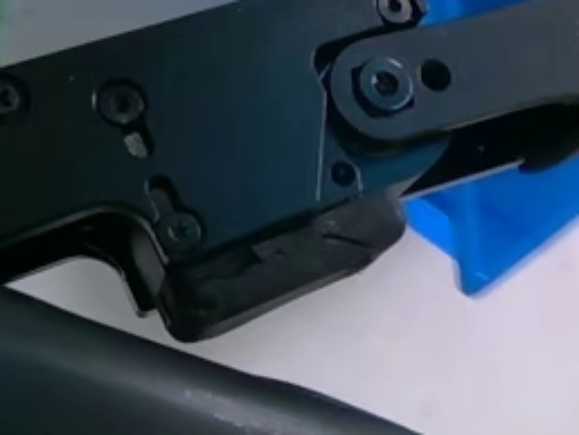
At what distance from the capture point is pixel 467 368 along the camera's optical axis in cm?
41.7

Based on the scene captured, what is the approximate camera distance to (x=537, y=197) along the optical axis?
0.31 meters

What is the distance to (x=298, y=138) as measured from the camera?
83 mm

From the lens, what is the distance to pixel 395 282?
369 millimetres

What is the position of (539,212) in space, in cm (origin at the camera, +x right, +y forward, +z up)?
(8.8, 30.6, 0.2)

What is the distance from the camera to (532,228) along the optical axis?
30.3 centimetres

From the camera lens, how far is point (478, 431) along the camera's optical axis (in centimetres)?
44.5

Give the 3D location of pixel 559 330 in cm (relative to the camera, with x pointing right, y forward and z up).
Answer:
(14.1, 44.8, -5.9)

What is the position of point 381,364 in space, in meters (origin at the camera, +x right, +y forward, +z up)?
(0.040, 0.384, -0.064)

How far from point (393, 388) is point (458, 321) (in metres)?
0.04

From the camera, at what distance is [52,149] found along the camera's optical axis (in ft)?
0.26

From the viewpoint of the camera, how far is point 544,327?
438 millimetres

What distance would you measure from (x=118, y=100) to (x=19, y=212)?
0.041 ft

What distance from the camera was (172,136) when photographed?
0.08 meters
